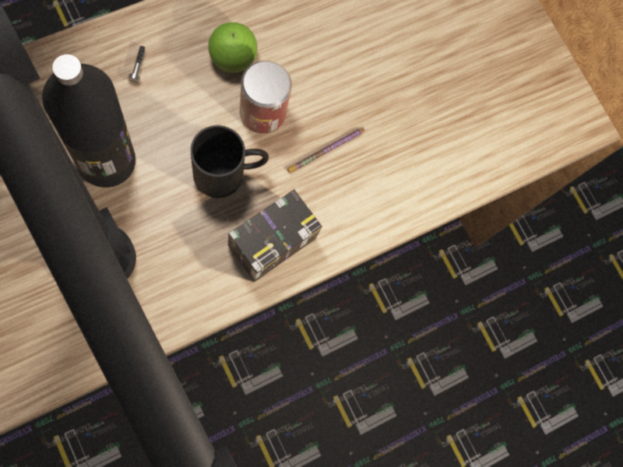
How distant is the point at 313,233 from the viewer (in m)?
1.084

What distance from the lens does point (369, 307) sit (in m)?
1.928

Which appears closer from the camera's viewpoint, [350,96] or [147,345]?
[147,345]

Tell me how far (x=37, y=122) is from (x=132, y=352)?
206 mm

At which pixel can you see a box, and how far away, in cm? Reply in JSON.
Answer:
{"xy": [273, 235], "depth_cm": 107.3}

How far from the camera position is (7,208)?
1115 mm

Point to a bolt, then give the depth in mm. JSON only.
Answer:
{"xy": [137, 66], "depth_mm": 1178}

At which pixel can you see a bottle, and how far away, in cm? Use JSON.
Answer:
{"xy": [89, 121], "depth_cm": 91.2}

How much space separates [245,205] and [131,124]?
0.217 m

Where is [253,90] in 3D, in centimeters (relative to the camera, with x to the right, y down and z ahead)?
(-8.3, -20.6, 108.8)

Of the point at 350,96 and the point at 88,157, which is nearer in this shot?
the point at 88,157

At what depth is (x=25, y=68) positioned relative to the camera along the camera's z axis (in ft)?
2.044

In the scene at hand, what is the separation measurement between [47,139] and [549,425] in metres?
1.621

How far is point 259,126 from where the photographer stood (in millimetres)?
1158

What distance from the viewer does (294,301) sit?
6.264 feet

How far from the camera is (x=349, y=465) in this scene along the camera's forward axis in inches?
71.93

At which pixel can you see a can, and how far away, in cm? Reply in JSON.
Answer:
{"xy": [265, 96], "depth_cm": 108.8}

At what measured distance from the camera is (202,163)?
45.79 inches

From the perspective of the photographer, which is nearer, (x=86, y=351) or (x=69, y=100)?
(x=69, y=100)

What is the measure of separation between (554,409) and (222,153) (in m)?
1.206

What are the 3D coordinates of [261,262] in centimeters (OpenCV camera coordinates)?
(-7.1, 4.1, 106.1)
